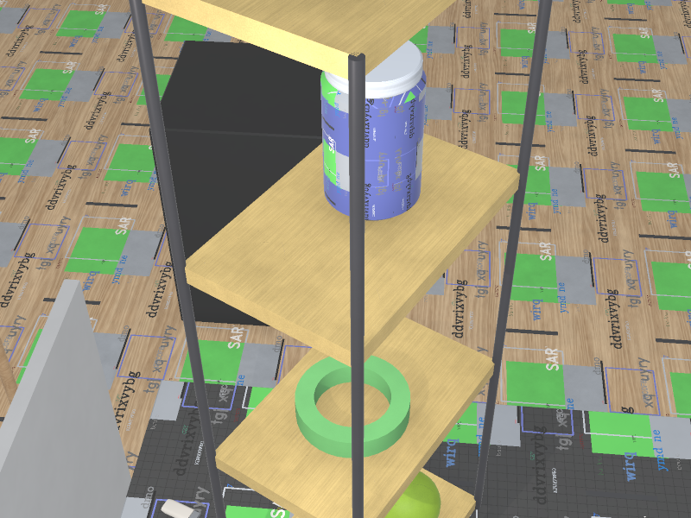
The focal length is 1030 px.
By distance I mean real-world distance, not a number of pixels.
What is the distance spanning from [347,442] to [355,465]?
0.137 meters

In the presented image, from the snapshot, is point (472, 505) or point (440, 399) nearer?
point (440, 399)

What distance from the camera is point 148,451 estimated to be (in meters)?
1.324

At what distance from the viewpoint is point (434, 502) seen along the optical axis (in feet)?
3.861

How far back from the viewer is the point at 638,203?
3.004m

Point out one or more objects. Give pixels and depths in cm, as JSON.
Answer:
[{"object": "jar", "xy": [383, 135], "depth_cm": 79.3}]

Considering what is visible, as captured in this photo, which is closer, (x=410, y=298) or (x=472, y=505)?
(x=410, y=298)

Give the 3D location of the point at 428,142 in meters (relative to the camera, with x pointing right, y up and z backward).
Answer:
(0.076, 0.105, -0.937)

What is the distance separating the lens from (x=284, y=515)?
49.32 inches

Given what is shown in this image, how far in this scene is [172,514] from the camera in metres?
1.247

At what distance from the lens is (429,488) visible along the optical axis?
1.181 meters

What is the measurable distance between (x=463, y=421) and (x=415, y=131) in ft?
2.090

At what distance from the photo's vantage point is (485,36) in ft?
12.094

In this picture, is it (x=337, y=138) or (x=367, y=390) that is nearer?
(x=337, y=138)

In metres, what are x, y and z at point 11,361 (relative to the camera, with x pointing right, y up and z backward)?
(-0.835, -0.256, -2.580)

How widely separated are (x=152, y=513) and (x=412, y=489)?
32.6cm

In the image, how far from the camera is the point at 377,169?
2.672 ft

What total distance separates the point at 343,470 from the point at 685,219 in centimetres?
222.1
